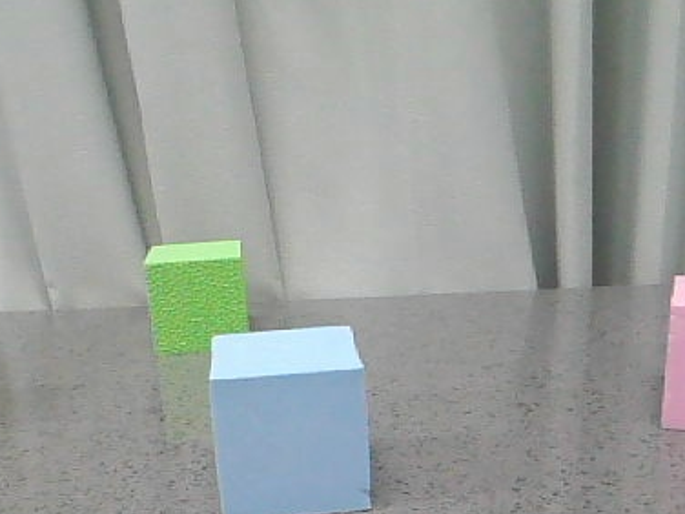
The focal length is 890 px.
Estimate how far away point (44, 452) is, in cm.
43.3
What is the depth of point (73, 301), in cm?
70.5
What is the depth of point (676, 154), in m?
0.672
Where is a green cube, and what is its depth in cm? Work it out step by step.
Pixel: (197, 294)
Opposite edges: (150, 302), (245, 290)
Apparent size = sqrt((245 - 150)^2 + (302 - 290)^2) = 96 px
Actual size: about 5.9 cm
Distance from the camera = focal length * actual size / apparent size = 890 * 5.9 / 96 = 54.7 cm
